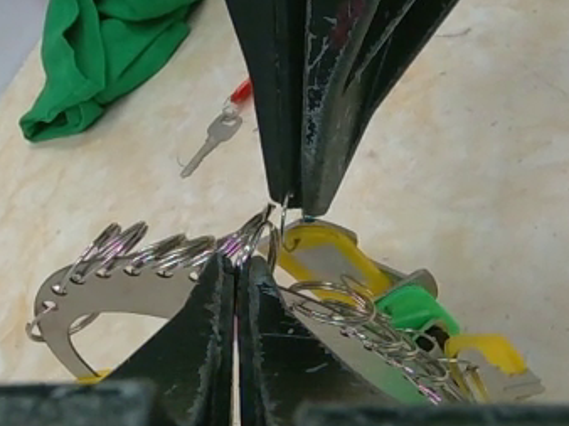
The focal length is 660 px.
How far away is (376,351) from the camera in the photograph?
0.549ft

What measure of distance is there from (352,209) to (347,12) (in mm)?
211

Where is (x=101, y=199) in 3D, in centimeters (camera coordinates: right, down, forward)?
(-12.8, -0.9, 45.2)

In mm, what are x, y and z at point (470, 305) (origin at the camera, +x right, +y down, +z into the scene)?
(72, 36, 263)

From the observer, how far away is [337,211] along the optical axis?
0.328m

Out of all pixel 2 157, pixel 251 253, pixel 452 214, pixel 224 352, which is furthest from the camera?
pixel 2 157

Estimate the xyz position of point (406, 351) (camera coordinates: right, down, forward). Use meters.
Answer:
(0.031, 0.035, 0.172)

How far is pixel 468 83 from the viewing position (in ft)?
1.089

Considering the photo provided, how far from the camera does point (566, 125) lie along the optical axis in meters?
0.288

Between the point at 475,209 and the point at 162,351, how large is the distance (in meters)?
0.217

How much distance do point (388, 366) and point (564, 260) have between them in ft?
0.389

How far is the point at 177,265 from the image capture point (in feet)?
0.492

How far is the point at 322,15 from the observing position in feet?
0.391

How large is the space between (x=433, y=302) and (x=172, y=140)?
29.1 centimetres

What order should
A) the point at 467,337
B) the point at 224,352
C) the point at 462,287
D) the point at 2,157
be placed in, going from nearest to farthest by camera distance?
the point at 224,352 < the point at 467,337 < the point at 462,287 < the point at 2,157

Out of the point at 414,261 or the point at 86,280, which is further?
the point at 414,261

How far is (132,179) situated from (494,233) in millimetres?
259

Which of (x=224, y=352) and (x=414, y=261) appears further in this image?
(x=414, y=261)

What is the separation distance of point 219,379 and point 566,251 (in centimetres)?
20.4

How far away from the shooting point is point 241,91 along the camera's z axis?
1.369 ft

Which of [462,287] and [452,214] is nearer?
[462,287]

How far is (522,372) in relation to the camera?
20.9 cm

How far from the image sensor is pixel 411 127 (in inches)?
13.23
